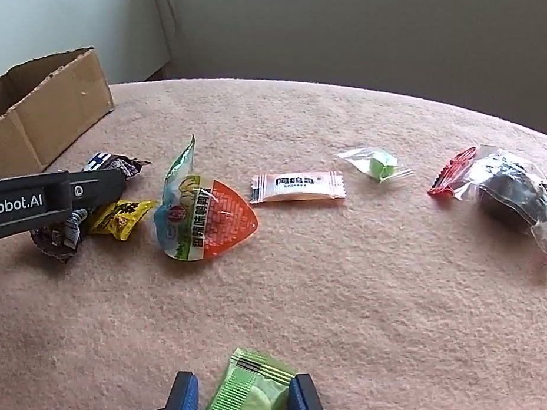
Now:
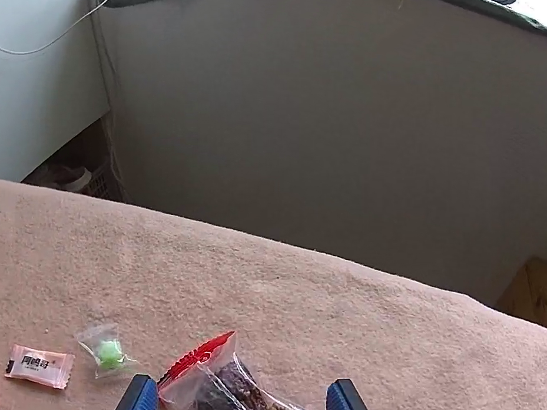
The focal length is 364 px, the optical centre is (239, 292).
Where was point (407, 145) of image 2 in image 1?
[468, 73]
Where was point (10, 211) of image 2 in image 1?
[160, 94]
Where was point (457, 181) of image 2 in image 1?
[513, 105]
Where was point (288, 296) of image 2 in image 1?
[485, 135]
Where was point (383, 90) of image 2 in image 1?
[444, 25]
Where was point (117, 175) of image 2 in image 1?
hidden
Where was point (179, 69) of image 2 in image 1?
[249, 12]
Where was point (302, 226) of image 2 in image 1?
hidden
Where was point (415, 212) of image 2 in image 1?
hidden
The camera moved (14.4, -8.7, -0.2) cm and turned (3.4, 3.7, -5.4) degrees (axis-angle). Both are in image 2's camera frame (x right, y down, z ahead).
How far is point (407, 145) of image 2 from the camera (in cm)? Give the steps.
Match in image 1: (468, 73)
Lens distortion: too large to triangulate
Depth ~ 53.4 cm
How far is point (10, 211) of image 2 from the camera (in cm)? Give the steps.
Match in image 1: (160, 94)
Lens distortion: too large to triangulate
Depth ~ 28.8 cm
